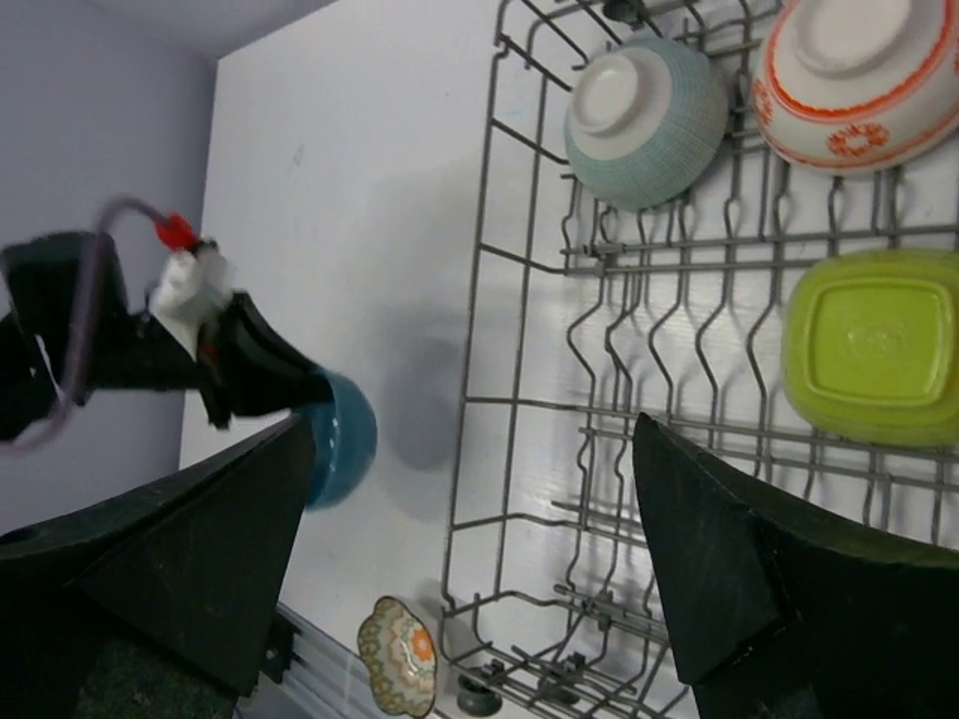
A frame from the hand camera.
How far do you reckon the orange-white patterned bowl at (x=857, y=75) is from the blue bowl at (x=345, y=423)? 38.2 centimetres
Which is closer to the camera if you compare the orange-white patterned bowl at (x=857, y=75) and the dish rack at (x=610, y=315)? the orange-white patterned bowl
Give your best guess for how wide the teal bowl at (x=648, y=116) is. 9.7 centimetres
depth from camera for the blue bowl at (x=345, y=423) 45.0 centimetres
